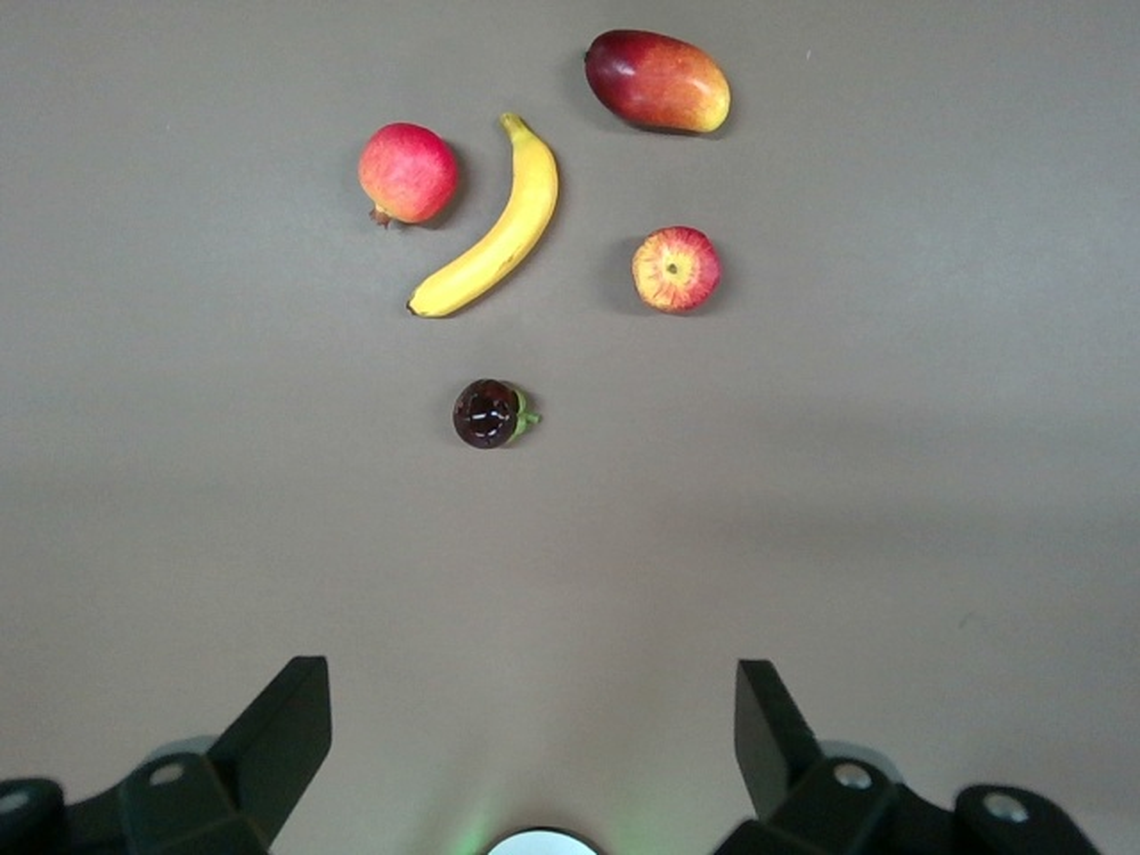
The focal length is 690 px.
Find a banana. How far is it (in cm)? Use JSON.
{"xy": [481, 268], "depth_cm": 59.0}
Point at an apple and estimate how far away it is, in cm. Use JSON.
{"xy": [674, 262], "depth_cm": 55.1}
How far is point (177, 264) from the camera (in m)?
0.649
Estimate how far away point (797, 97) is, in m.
0.580
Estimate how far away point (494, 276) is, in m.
0.595
